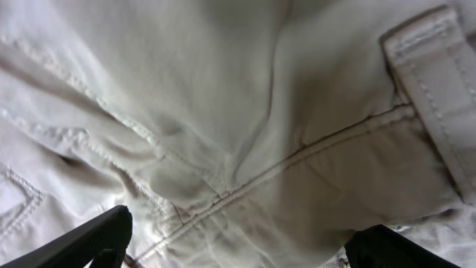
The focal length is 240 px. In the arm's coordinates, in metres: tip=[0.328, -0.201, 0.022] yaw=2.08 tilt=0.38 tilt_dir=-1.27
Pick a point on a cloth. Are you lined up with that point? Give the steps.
Cloth: at (220, 115)
Going straight down, the gripper lands at: (245, 204)
Error right in the picture ≈ -0.012 m
Error up in the picture ≈ 0.039 m
Picture right, in the arm's axes = (cos(yaw), sin(yaw)) = (cos(2.08), sin(2.08)) = (-0.487, 0.873)
Picture up, in the arm's axes = (-sin(yaw), cos(yaw)) = (-0.873, -0.487)
Move = error right × picture right + error up × picture up = -0.012 × (-0.487, 0.873) + 0.039 × (-0.873, -0.487) = (-0.028, -0.029) m
Goal = tip + move = (0.328, -0.201) + (-0.028, -0.029) = (0.300, -0.230) m
Length of the move = √((-0.028)² + (-0.029)²) = 0.040 m
Lined up (within 0.02 m)? 0.040 ≥ 0.02, so no
